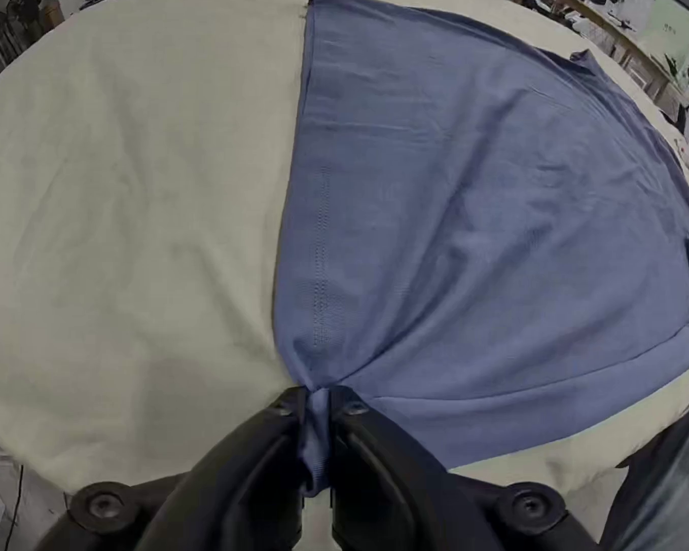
* **pixel (281, 24) distance to camera (cm):** 22.6
* **pixel (97, 53) z-depth (cm):** 19.1
* **pixel (102, 95) distance from lens (cm):** 16.4
* **pixel (113, 76)–pixel (102, 95) distance (cm):** 3.1
* **camera range to pixel (346, 12) (cm):** 24.2
* **3D distance between pixel (295, 36) and pixel (477, 72) (cm):** 17.8
* **pixel (477, 72) distance from viewpoint (cm):** 19.9
* **camera range to pixel (113, 76) (cm):** 17.3
